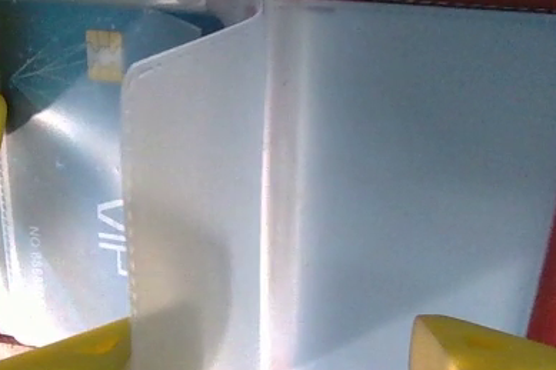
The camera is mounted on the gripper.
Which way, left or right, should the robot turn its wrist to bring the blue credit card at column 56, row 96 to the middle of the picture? Left.
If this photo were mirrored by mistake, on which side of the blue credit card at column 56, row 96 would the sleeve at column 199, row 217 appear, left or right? Left.
